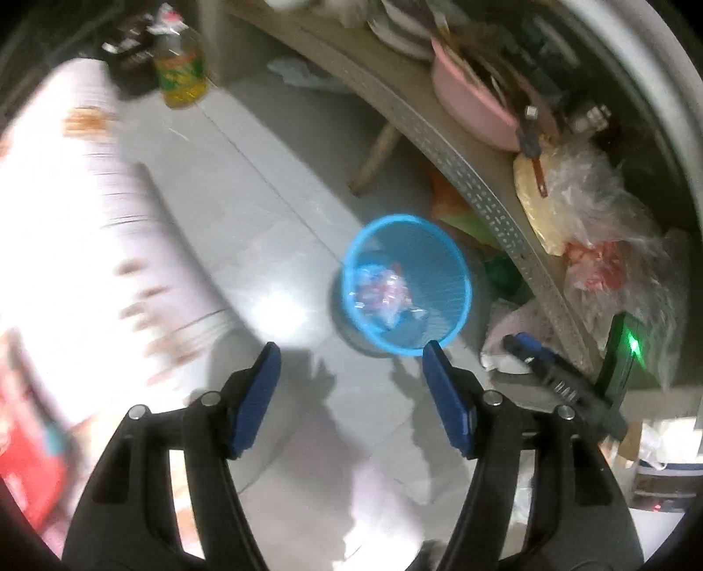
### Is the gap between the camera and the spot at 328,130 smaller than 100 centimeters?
yes

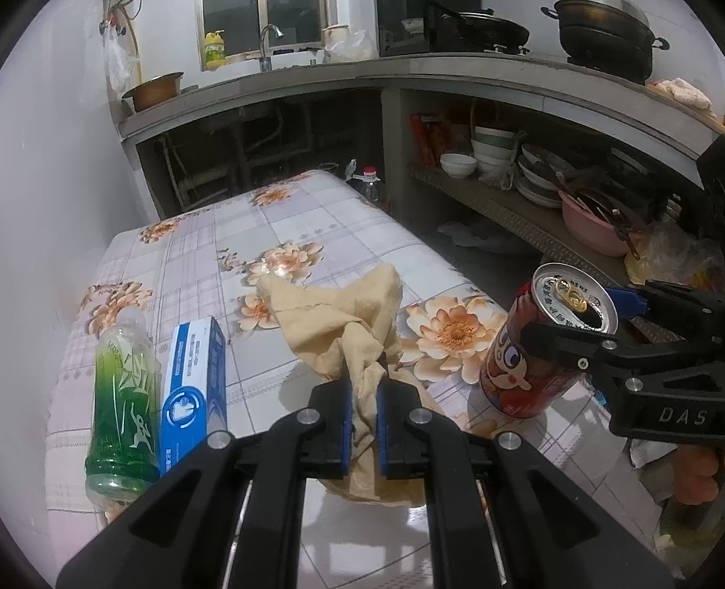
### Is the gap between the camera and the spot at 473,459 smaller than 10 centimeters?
yes

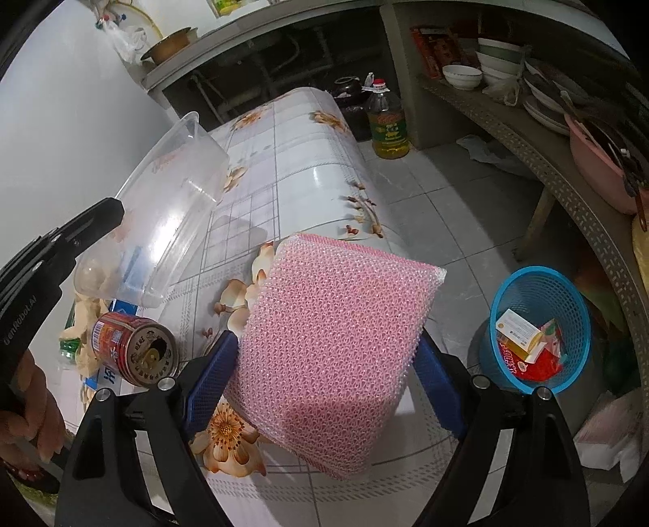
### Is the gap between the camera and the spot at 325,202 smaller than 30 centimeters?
yes

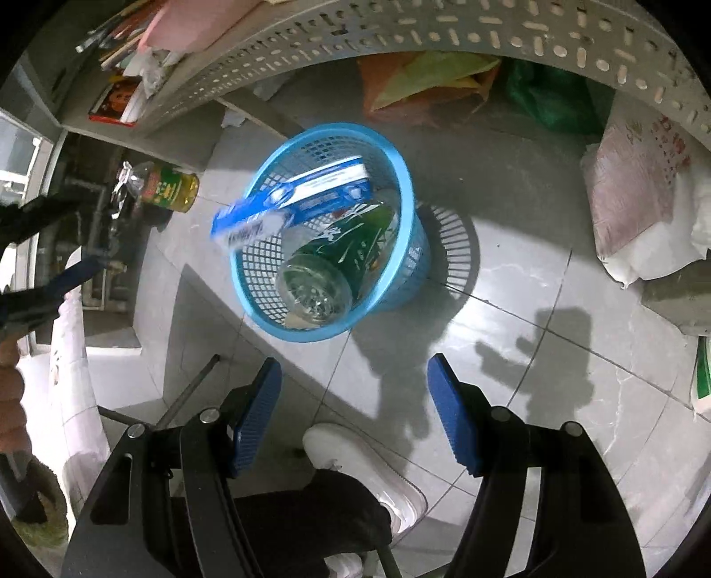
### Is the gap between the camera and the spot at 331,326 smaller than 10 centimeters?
no

